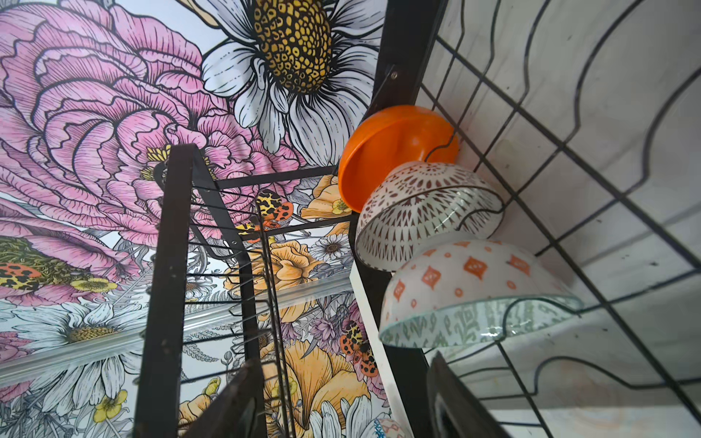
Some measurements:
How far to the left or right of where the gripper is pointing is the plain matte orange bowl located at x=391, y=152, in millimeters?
right by 49 millimeters
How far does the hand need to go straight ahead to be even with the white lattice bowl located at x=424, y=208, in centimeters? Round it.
roughly 16 centimeters
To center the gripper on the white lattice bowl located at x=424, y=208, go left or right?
right
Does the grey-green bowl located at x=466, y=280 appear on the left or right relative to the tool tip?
right
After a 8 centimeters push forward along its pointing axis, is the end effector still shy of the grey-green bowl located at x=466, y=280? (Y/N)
N
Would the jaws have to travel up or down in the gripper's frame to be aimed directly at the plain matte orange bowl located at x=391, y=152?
up
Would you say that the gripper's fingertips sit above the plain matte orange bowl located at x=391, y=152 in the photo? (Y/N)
N
